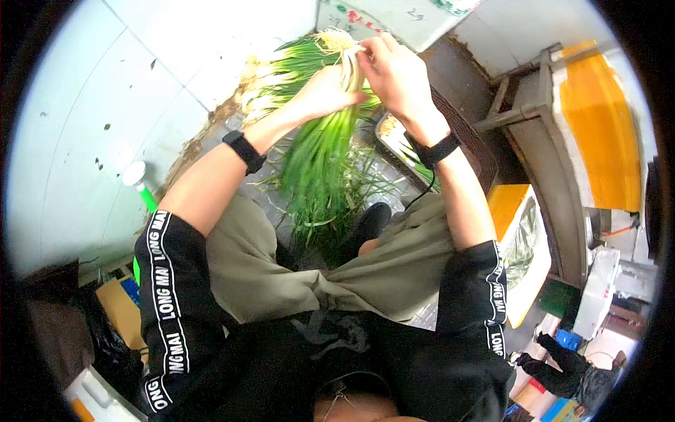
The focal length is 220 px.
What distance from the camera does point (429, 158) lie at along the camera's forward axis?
0.27m

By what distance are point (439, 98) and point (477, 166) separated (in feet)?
1.25

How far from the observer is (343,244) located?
791 mm

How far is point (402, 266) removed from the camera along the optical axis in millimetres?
386

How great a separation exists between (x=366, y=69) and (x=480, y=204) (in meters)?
0.25

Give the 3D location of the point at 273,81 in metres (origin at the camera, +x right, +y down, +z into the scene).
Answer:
(-0.224, -0.473, 0.660)

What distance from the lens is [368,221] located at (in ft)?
2.65

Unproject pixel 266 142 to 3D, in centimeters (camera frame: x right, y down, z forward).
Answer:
(-8.5, -8.6, 25.0)

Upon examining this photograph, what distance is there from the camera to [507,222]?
69.7 cm

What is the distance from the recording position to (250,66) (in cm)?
60.4

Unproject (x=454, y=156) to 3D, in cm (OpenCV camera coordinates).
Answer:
(16.0, -7.2, 24.9)

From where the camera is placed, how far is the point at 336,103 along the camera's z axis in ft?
0.93

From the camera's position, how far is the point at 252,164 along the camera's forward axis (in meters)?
0.25

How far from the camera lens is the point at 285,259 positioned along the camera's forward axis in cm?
79.0
